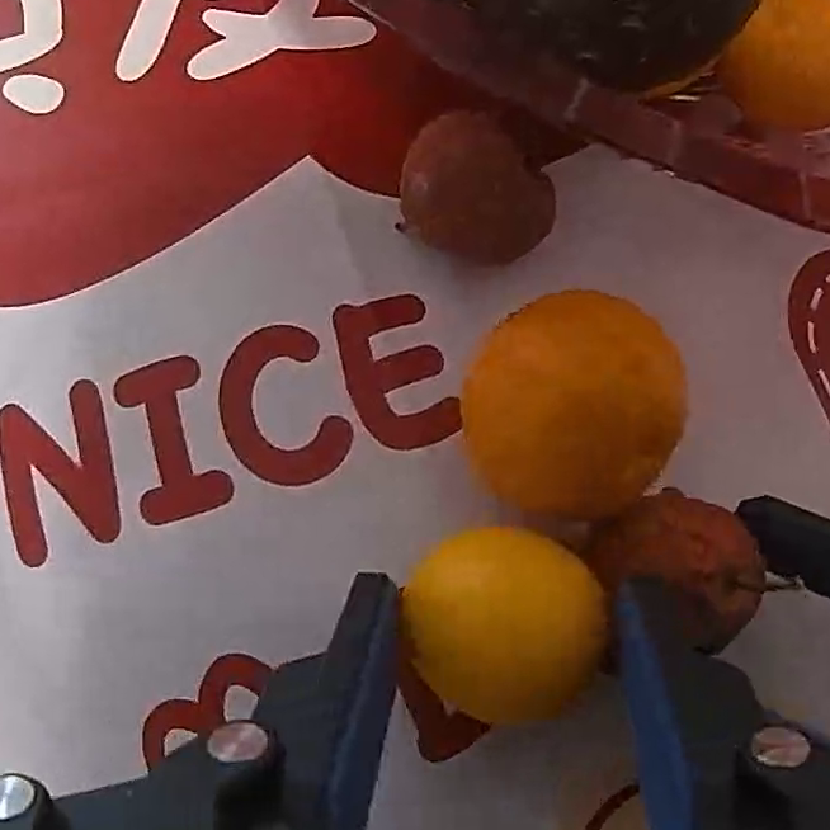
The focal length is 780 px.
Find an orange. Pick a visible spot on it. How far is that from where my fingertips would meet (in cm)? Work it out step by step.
Where the fingertips would meet: pixel (493, 606), depth: about 13.1 cm
Orange: pixel (574, 404), depth: about 12.3 cm
Ahead = object depth - fingertip depth = 12.3 - 13.1 = -0.8 cm
Right of the fingertips: about 1.3 cm
Down from the fingertips: about -3.5 cm
Straight-line distance = sqrt(ahead^2 + right^2 + down^2) = sqrt((-0.8)^2 + 1.3^2 + (-3.5)^2) = 3.8 cm
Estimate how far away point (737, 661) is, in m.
0.150
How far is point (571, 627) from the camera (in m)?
0.119
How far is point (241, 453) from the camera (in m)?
0.140
